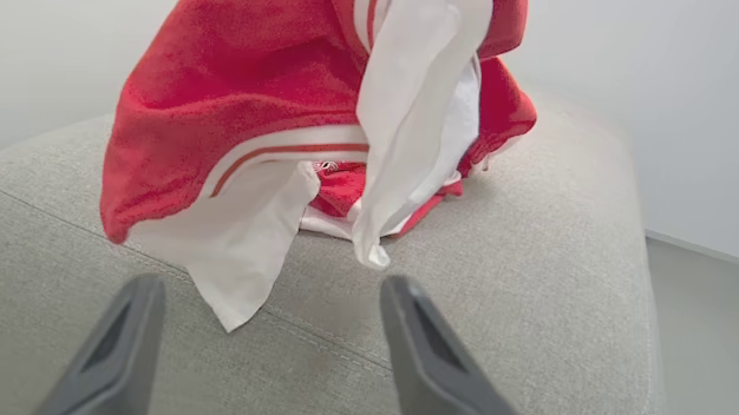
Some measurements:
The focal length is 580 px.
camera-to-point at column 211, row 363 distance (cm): 32.9
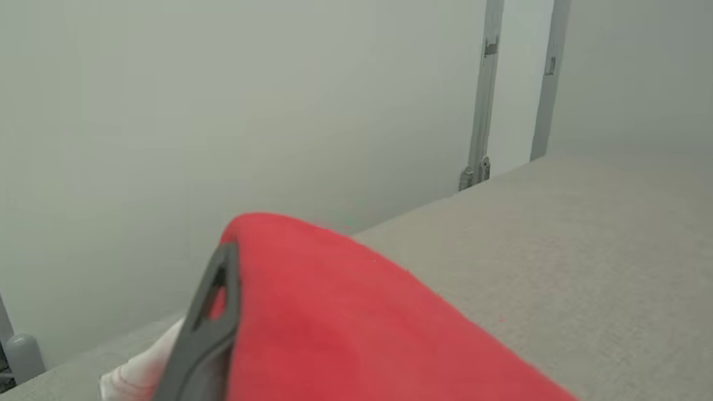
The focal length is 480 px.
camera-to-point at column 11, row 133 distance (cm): 45.8
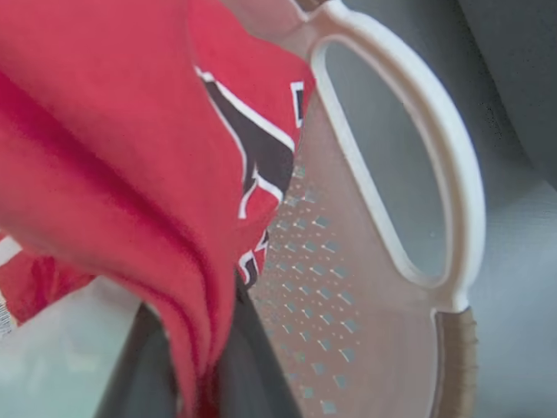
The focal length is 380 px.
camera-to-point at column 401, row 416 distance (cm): 14.6
